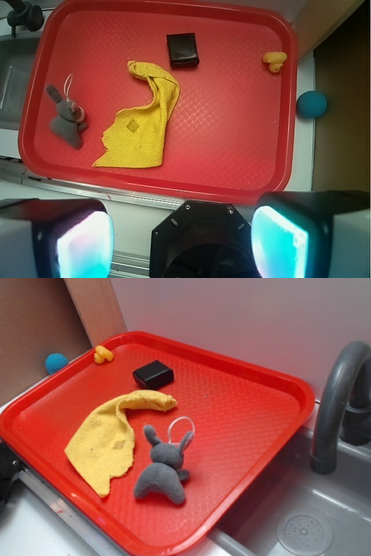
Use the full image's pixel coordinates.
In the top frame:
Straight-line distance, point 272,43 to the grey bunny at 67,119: 33.1 centimeters.
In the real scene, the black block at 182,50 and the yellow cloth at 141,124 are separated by 12.5 centimeters, point to point.
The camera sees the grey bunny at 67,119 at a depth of 26.3 centimeters.
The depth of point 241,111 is 28.1 centimeters.
